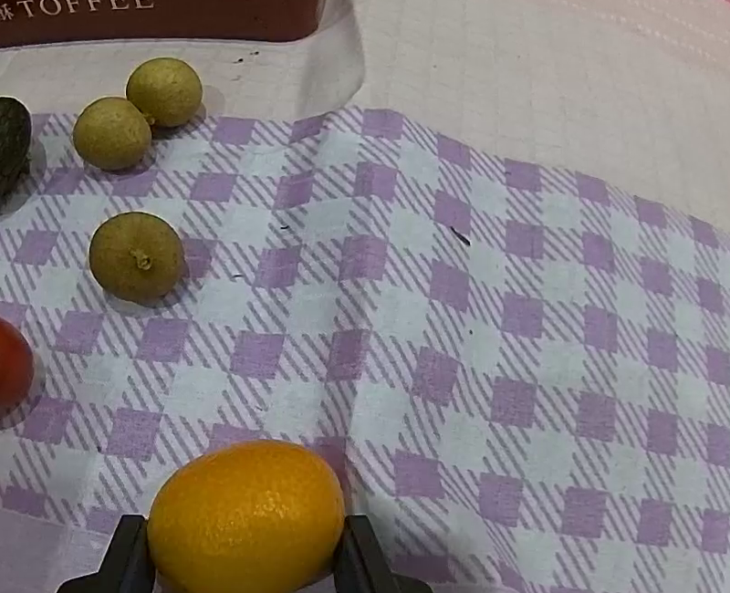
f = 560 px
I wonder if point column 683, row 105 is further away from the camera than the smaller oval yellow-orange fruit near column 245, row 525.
Yes.
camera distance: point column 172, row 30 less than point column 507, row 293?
No.
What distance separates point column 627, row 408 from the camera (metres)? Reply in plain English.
That's 0.147 meters.
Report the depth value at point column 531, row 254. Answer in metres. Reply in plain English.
Around 0.167 meters.
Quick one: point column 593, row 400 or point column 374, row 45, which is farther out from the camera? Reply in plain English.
Point column 374, row 45 is farther.
